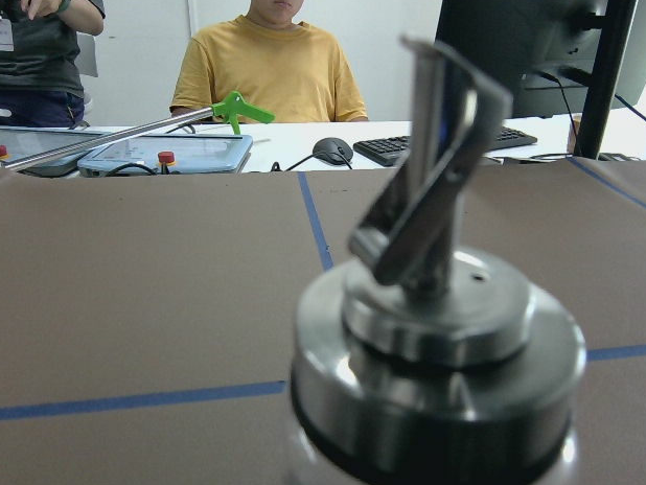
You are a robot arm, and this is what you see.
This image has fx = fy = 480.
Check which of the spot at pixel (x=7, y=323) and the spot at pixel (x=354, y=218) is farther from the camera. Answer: spot at pixel (x=354, y=218)
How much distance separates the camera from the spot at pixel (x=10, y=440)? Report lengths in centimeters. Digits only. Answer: 26.0
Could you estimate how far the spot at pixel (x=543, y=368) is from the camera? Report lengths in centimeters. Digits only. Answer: 9.5
